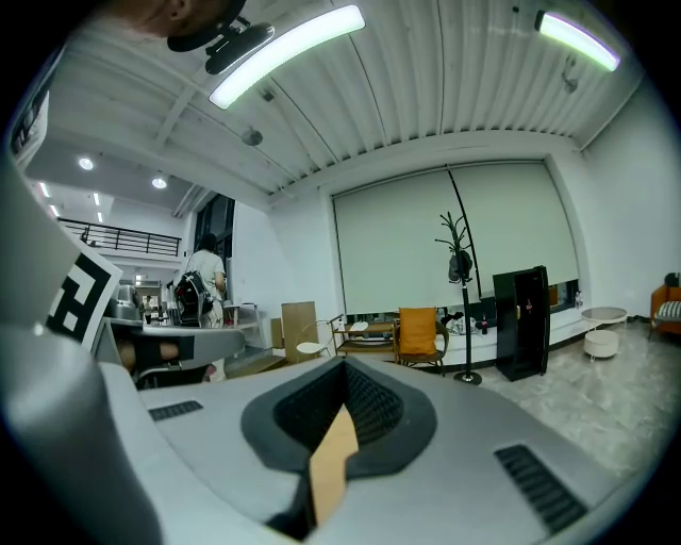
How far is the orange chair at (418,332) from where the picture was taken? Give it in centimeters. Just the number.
146.9
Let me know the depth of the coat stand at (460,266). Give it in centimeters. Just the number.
132.4
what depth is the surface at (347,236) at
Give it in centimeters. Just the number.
220.1
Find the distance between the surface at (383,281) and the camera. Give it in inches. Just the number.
78.0
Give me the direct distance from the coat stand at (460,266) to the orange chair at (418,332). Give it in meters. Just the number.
0.757
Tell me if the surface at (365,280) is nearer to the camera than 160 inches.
Yes.
